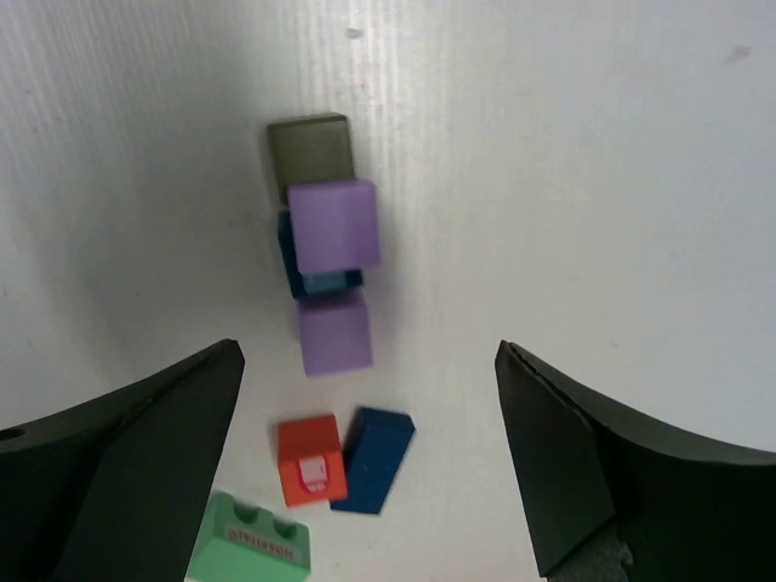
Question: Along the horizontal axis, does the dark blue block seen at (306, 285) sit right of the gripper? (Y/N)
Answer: N

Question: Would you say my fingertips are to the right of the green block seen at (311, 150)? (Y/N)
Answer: Y

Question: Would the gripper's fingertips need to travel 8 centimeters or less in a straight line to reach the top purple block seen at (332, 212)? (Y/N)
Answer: Y

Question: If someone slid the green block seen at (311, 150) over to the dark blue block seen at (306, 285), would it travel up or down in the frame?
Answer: down

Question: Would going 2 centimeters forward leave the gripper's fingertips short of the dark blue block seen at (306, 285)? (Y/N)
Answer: Y

